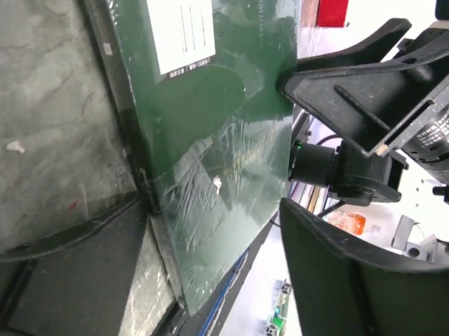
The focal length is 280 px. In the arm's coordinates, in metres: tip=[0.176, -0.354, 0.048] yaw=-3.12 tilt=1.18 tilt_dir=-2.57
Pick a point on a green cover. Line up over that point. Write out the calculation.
Green cover: pixel (214, 122)
Where the gripper would land: (194, 197)
Error right in the picture ≈ 0.012 m
Error up in the picture ≈ 0.040 m
Picture right, in the arm's axes = (cos(yaw), sin(yaw)) = (cos(-3.12), sin(-3.12)) = (-1.000, -0.022)
Picture up, in the arm's axes = (-sin(yaw), cos(yaw)) = (0.022, -1.000)
Move = error right * picture right + error up * picture up = 0.012 * (-1.000, -0.022) + 0.040 * (0.022, -1.000) = (-0.011, -0.040) m
Goal = tip + move = (0.176, -0.354) + (-0.011, -0.040) = (0.165, -0.394) m
Length of the move = sqrt((-0.011)^2 + (-0.040)^2) = 0.041 m
Lined up before moving (within 0.02 m)? 0.041 >= 0.02, so no
